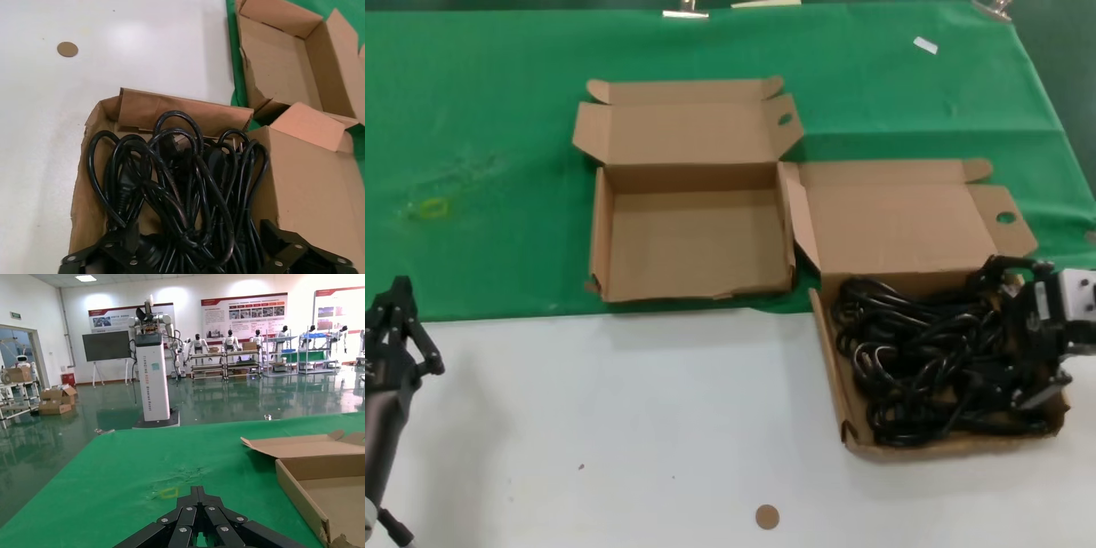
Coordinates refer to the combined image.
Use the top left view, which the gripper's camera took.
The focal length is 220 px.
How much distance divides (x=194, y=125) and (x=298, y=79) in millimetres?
293

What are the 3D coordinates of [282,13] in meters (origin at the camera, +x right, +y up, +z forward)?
(0.199, 0.251, 0.445)

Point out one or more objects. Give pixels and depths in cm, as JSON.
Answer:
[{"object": "empty box", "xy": [285, 51], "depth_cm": 45.4}, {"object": "small brown disc", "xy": [67, 49], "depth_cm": 30.7}]

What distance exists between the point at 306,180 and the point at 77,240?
11.81 inches

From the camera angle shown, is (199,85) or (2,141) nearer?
(2,141)

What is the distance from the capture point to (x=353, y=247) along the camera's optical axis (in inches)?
12.64

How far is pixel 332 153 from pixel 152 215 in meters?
0.324

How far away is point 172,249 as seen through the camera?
0.209 metres

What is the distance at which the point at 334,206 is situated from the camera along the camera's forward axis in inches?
13.21

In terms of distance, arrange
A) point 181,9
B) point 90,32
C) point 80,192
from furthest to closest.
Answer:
point 181,9 > point 90,32 > point 80,192

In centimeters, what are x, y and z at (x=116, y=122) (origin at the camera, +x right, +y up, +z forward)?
(-8.3, 2.0, 27.6)

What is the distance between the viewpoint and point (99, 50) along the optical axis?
0.323 m

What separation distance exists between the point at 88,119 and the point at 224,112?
0.534 ft

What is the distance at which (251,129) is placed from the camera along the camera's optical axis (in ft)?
1.142

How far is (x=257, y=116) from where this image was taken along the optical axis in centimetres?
34.5

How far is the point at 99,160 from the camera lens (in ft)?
0.794

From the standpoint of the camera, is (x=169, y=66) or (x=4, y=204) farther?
(x=169, y=66)

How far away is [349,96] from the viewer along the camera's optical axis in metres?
0.391
